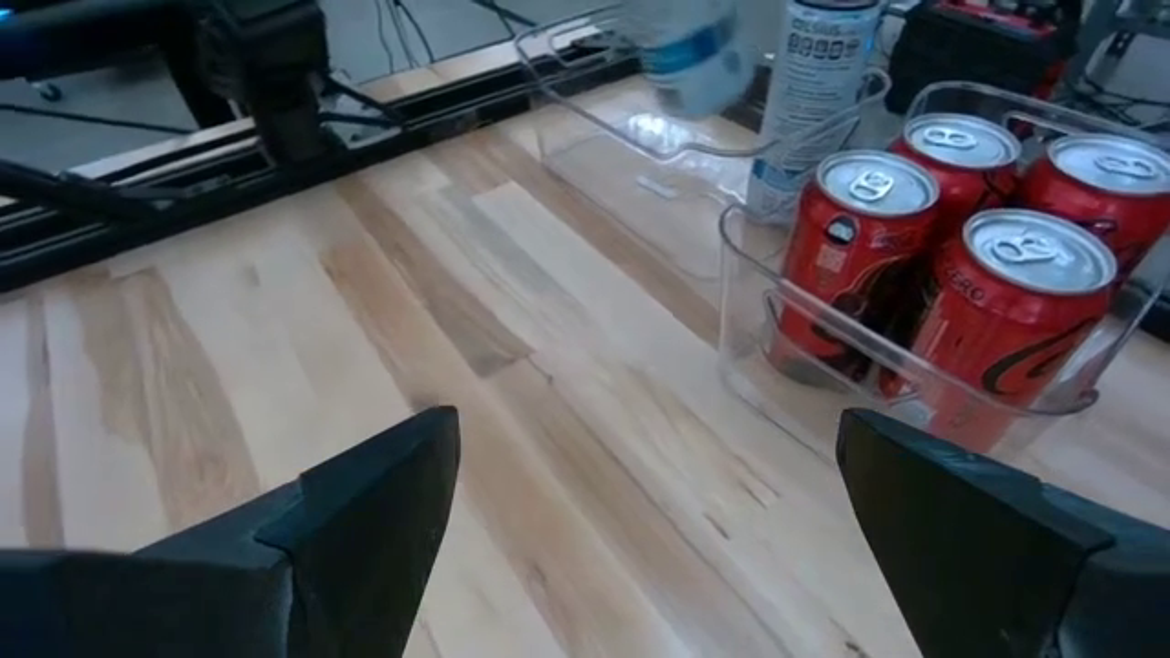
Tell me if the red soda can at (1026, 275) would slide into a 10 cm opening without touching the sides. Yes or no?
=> Yes.
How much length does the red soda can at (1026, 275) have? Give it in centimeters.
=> 9.6 cm.
